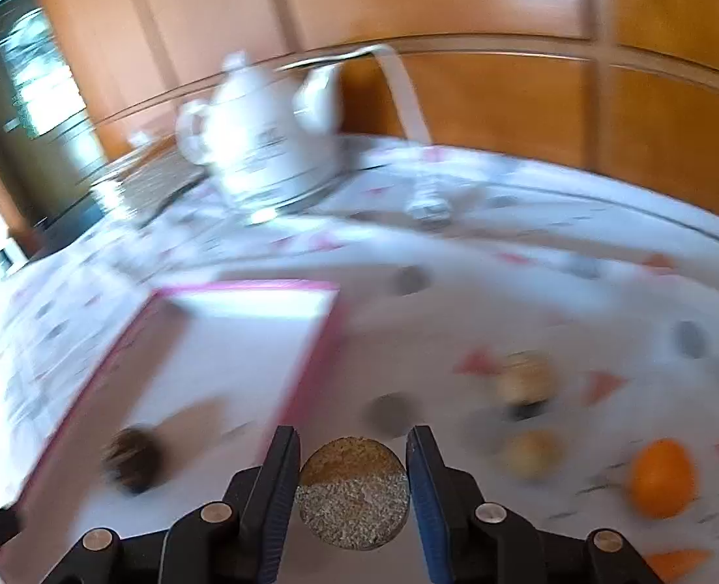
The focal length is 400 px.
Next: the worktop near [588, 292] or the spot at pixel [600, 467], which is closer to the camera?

the spot at pixel [600, 467]

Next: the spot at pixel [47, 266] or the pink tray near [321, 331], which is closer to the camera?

the pink tray near [321, 331]

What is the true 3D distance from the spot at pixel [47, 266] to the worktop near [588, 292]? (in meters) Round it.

0.82 meters

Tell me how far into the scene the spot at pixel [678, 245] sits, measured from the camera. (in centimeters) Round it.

26 centimeters

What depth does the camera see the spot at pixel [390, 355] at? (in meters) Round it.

0.26 meters

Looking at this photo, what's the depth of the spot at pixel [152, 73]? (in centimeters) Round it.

69 centimeters

